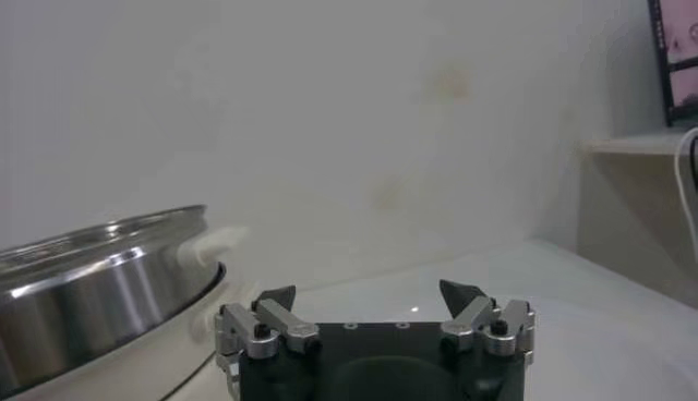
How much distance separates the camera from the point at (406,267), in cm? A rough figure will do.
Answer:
Maybe 69 centimetres.
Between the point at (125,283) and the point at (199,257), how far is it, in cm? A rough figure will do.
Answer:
About 6 centimetres apart.
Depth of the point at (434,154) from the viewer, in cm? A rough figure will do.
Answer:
67 centimetres.
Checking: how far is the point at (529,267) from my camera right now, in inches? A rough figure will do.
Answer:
23 inches or so.
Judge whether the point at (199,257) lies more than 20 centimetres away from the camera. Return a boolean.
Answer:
True
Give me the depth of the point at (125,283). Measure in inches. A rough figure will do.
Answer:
Roughly 11 inches from the viewpoint.
